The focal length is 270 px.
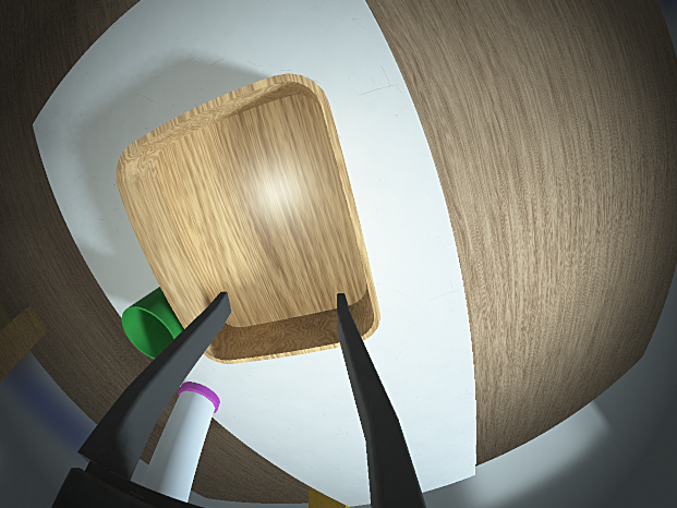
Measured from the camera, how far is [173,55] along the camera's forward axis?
22.3cm

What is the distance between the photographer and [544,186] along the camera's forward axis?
1227mm

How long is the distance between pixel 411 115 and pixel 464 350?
0.385 meters

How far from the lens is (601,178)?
1.189 m

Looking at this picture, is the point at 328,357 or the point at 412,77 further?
the point at 412,77

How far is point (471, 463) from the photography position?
0.682 m

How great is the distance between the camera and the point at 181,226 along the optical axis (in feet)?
1.019

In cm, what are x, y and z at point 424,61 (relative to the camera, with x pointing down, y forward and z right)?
(-88.9, 98.3, 40.1)

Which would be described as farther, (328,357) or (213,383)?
(213,383)

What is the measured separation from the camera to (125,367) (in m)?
1.739

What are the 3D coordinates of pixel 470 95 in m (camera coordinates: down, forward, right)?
(-0.768, 1.044, 0.642)

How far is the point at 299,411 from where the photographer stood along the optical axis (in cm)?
47.1

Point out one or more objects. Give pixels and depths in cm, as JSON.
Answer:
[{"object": "cup", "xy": [149, 326], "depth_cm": 32.2}, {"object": "bin", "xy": [253, 219], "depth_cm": 31.2}]

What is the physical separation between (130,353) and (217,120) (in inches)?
91.86

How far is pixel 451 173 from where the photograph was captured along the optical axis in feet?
3.953

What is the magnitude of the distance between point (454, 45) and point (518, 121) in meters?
0.518

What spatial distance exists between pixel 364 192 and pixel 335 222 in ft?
0.164

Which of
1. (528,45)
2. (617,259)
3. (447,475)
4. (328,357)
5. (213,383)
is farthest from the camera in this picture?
(617,259)
